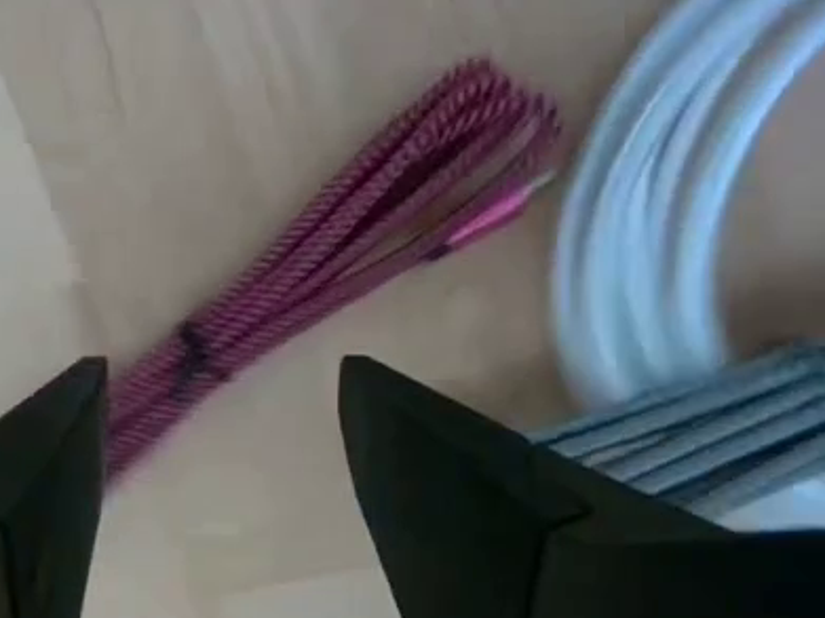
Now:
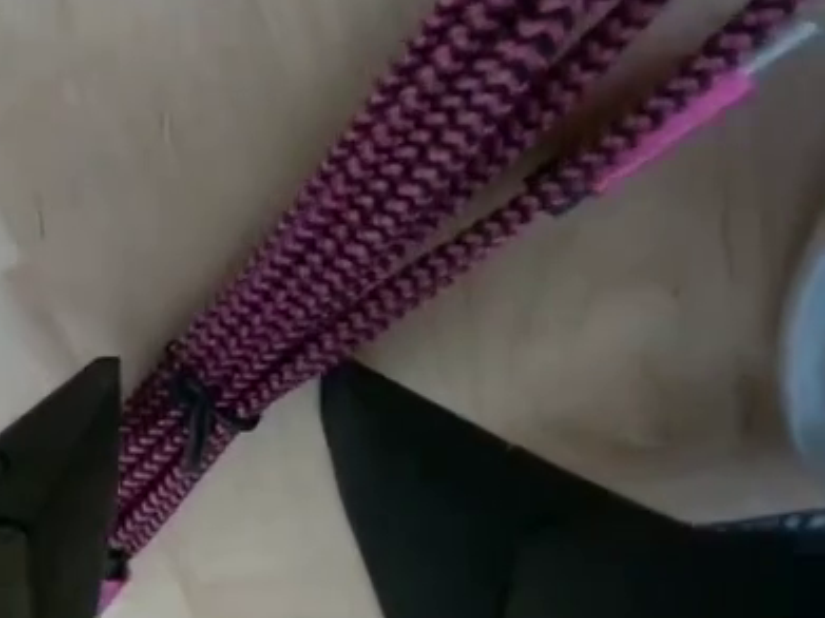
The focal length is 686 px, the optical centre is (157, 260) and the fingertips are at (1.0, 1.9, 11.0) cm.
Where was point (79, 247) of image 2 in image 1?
[119, 266]
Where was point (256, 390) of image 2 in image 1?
[234, 353]
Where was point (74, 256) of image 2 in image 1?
[115, 272]
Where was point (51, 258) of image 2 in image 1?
[102, 273]
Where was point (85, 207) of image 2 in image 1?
[125, 241]
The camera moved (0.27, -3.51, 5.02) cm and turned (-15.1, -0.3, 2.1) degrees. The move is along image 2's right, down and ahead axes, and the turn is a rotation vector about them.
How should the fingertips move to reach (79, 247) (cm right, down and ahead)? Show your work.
Match in image 1: (119, 266)
Lens distortion: small
Without the rotation = (119, 266) rotated by (15.1, 0.3, -2.1) degrees = (118, 83)
Parallax in y = 83 − 247 = -164 px
Pixels from centre = 83 − 260 = -177 px
Depth = (focal length × move down − pixels from centre × move ahead) / parallax = (686 × (-3.51) − (-177) × 5.02) / (-164) = (-2407.86 − (-888.54)) / (-164) = -1519.32 / (-164) = 9.3 cm
Right of the camera = (x − centre x) × depth / focal length = (79 − 157) × 9.3 / 686 = -1.1 cm
Down from the camera = (y − centre y) × depth / focal length = (247 − 260) × 9.3 / 686 = -0.2 cm
Offset = (right, down, depth) − fingertips = (-1.1, -0.2, 9.3) − (1.0, 1.9, 11.0) = (-2.1, -2.1, -1.7) cm
Would the fingertips close on that exact spot? no
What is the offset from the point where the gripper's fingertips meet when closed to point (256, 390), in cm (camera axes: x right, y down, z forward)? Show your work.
Match in image 1: (234, 353)
Lens distortion: small
Without the rotation = (234, 353) rotated by (15.1, 0.3, -2.1) degrees = (238, 168)
Parallax in y = 168 − 390 = -222 px
Pixels from centre = 168 − 260 = -92 px
Depth = (focal length × move down − pixels from centre × move ahead) / parallax = (686 × (-3.51) − (-92) × 5.02) / (-222) = (-2407.86 − (-461.84)) / (-222) = -1946.02 / (-222) = 8.8 cm
Right of the camera = (x − centre x) × depth / focal length = (256 − 157) × 8.8 / 686 = 1.3 cm
Down from the camera = (y − centre y) × depth / focal length = (390 − 260) × 8.8 / 686 = 1.7 cm
Offset = (right, down, depth) − fingertips = (1.3, 1.7, 8.8) − (1.0, 1.9, 11.0) = (0.3, -0.2, -2.2) cm
Would the fingertips close on that exact spot? yes
